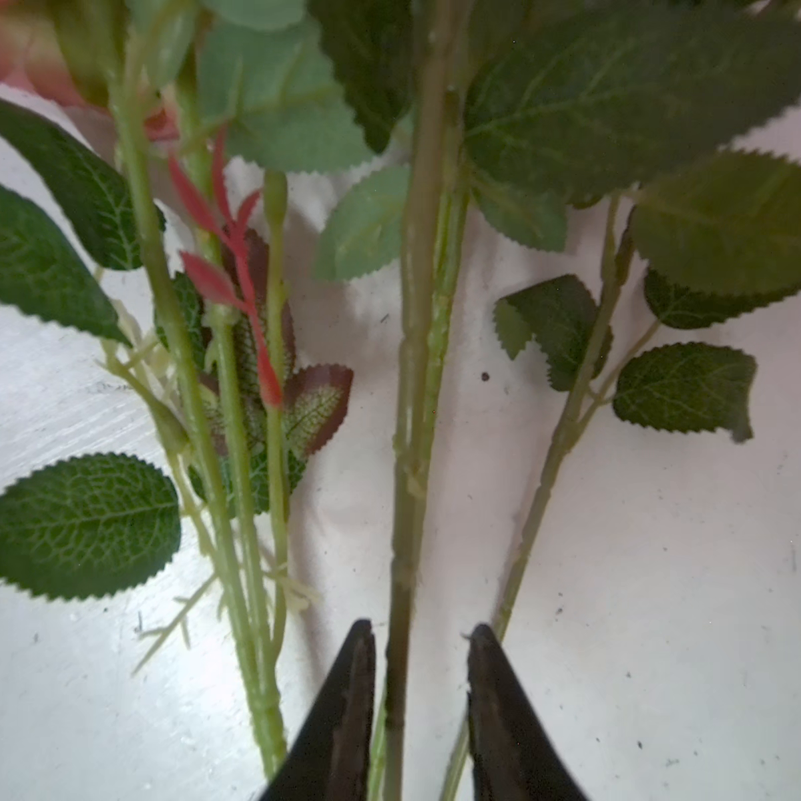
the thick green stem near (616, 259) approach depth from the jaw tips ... 6.5 centimetres
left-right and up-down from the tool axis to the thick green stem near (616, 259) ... 5.6 centimetres to the right, then 6.3 centimetres up
